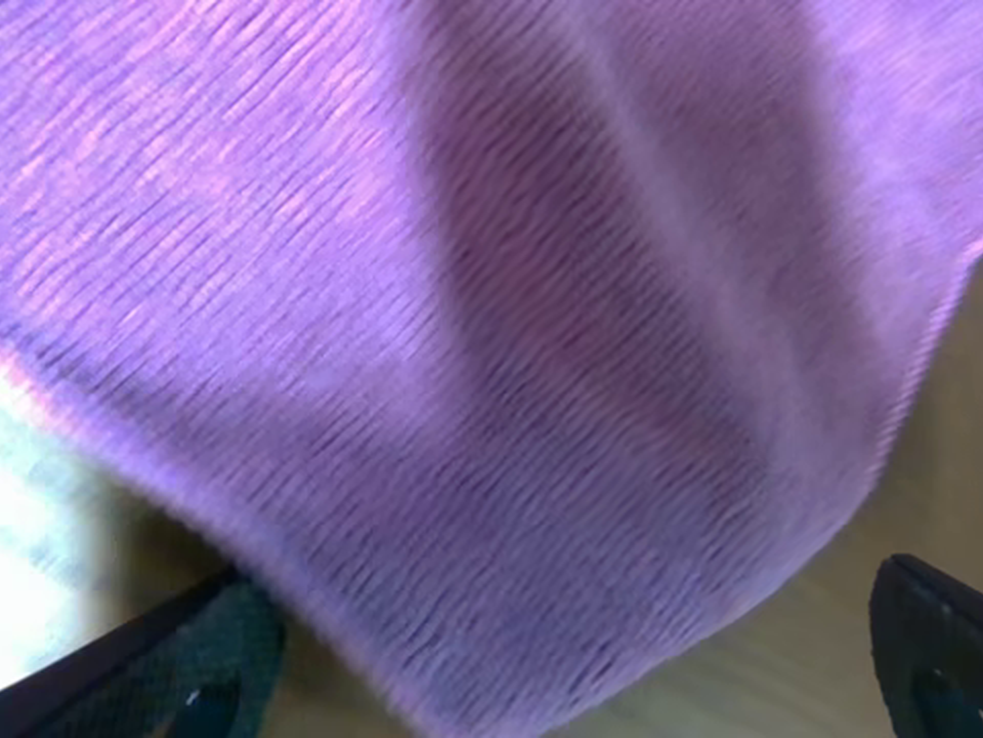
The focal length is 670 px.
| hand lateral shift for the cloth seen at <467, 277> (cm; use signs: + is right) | -1.4 |
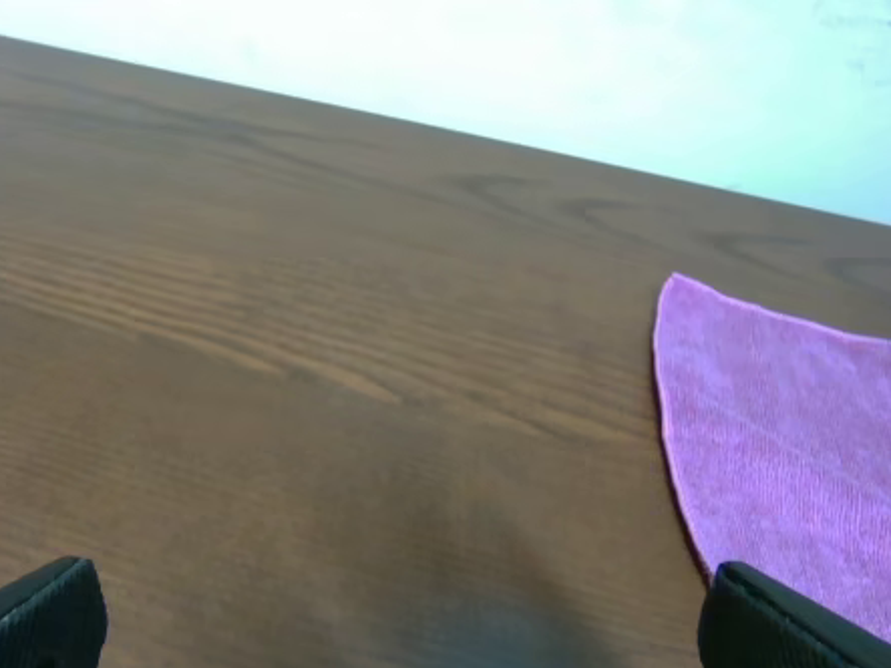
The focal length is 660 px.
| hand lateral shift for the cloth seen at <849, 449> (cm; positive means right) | 24.2 |
